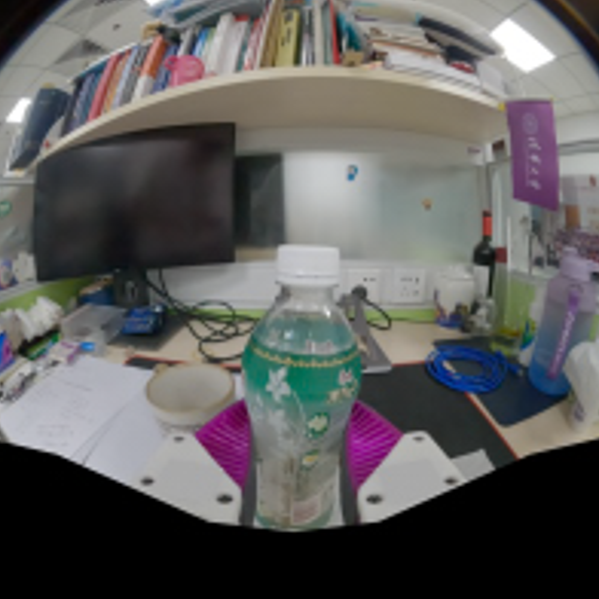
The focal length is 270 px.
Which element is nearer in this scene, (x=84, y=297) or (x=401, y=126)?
(x=401, y=126)

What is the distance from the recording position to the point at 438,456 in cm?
7.7

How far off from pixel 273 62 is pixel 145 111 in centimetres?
25.4

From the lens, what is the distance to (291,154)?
1.846ft

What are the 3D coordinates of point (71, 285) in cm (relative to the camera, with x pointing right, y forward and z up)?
(-63.4, 53.7, 3.1)

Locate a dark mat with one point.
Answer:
(435, 414)

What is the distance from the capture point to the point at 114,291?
0.563 meters

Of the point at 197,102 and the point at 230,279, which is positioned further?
the point at 230,279

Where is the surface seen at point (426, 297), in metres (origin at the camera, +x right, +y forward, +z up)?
(0.311, 0.604, 0.002)

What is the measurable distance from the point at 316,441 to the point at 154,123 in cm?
60.8

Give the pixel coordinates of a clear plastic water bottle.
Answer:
(301, 395)

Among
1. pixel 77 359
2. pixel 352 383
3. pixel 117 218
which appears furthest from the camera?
pixel 117 218

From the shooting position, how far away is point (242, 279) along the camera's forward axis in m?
0.621

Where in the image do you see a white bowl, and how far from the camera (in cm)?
(187,395), 26.3 cm

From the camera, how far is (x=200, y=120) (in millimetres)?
439

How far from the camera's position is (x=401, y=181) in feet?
1.855

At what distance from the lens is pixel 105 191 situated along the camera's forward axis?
436 millimetres

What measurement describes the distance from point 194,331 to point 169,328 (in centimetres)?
6.5

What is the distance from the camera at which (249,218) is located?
2.015ft

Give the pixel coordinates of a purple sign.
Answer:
(533, 151)

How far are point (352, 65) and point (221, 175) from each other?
1.141 ft

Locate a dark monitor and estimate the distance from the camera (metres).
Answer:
(135, 200), 0.467 metres
